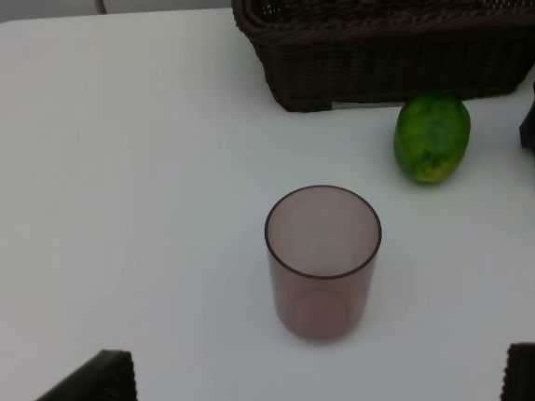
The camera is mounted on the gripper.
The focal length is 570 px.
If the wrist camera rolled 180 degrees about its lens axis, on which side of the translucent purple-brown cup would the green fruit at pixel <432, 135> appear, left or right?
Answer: left
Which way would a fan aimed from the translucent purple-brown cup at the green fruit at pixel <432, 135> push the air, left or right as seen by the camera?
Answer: right
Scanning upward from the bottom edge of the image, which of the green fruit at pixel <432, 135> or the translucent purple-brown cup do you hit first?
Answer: the translucent purple-brown cup
